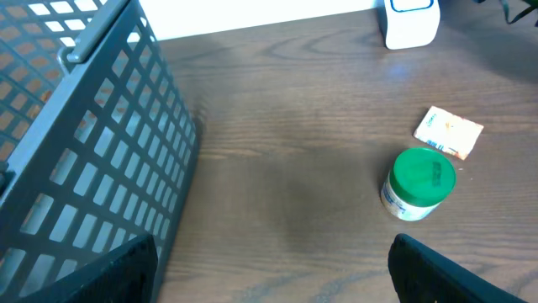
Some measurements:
For the fingertips to be even with the green-lidded jar @ (419, 184), the arm must advance 19 cm.
To be in line with the green-lidded jar @ (419, 184), the fingertips should slide 16 cm to the right.
